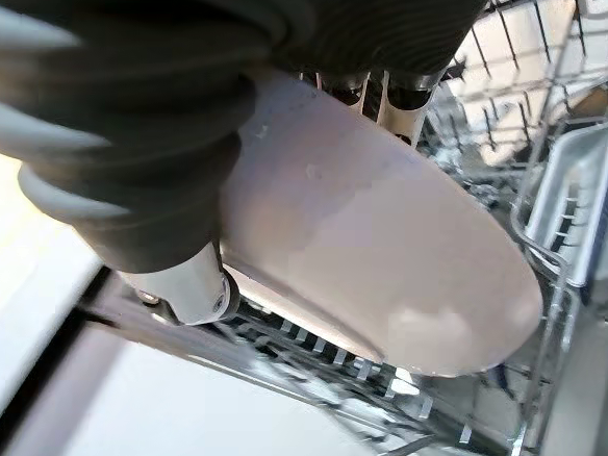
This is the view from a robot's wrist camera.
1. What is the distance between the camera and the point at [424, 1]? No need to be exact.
7 cm
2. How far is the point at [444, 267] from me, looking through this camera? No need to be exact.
9 cm
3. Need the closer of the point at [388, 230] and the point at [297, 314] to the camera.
The point at [388, 230]
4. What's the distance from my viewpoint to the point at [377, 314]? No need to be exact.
9 cm
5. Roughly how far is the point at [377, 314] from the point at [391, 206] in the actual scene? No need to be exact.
3 cm
